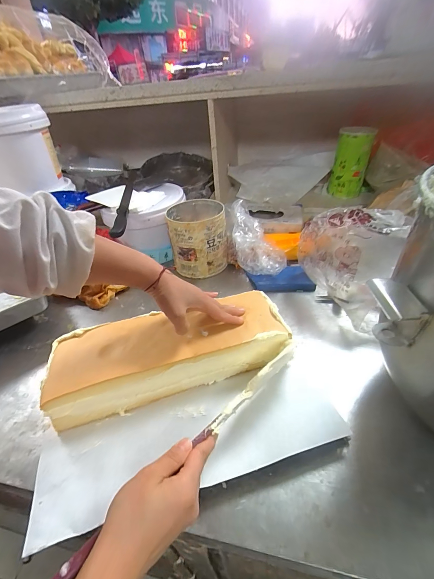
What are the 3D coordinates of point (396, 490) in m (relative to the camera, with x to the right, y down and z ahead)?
(0.209, 0.234, 0.323)

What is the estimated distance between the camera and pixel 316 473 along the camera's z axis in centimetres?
34.5

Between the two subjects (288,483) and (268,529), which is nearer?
(268,529)

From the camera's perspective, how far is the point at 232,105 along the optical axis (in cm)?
69.0

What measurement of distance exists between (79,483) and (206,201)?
60.7 centimetres

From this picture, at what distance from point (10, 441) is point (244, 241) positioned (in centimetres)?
50.9

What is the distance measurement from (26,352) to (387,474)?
2.029 feet

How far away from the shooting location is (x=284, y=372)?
0.43 metres

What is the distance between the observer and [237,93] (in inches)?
25.68

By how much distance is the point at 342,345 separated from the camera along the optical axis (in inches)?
19.40

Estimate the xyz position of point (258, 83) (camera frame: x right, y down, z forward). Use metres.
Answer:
(0.095, -0.465, 0.627)

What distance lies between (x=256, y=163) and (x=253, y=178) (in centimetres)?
20.2

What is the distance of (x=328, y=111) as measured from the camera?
79.6 centimetres

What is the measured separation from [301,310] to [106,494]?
17.13 inches

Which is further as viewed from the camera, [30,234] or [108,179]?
[108,179]

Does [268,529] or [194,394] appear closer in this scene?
[268,529]

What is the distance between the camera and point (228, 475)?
12.76 inches

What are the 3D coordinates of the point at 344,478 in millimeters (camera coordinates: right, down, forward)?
(156, 230, 339)

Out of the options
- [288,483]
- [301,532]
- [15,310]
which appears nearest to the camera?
[301,532]

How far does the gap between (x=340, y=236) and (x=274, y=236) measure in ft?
0.80

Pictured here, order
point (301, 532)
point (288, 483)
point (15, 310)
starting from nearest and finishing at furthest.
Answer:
point (301, 532), point (288, 483), point (15, 310)

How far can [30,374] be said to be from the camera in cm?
49.5

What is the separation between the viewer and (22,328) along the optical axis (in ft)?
1.92
